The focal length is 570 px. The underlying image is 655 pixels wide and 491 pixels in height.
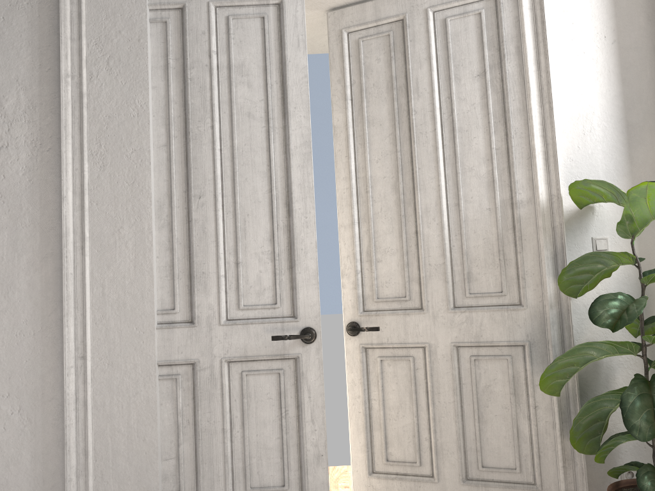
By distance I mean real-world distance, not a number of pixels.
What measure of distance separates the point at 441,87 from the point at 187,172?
1.39 meters

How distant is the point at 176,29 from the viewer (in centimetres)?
286

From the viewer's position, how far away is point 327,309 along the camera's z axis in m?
44.2

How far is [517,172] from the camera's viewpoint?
2.80m

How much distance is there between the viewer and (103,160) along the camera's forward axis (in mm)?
2762

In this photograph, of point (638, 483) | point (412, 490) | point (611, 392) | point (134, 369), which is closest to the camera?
point (638, 483)

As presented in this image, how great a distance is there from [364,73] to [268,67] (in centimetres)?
61

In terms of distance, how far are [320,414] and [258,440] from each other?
1.06 ft

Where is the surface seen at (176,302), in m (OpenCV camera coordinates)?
(-0.73, 0.25, 2.73)

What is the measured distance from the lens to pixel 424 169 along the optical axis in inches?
118

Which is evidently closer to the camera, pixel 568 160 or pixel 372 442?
pixel 568 160

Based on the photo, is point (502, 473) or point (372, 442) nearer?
point (502, 473)

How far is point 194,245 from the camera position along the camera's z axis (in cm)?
275

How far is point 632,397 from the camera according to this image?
85.9 inches

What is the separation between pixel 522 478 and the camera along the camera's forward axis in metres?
2.73

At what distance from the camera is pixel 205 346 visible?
2.70 metres

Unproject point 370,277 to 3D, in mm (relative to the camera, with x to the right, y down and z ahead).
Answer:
(232, 146, 3092)

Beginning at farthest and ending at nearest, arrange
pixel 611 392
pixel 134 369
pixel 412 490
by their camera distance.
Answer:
1. pixel 412 490
2. pixel 134 369
3. pixel 611 392

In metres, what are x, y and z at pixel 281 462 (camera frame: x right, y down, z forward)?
(-0.22, 1.00, 2.68)

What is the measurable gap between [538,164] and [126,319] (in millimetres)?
2115

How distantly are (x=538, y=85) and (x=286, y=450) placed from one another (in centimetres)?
215

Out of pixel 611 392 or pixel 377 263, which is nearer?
pixel 611 392

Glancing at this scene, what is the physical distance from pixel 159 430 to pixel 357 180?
1.64 m
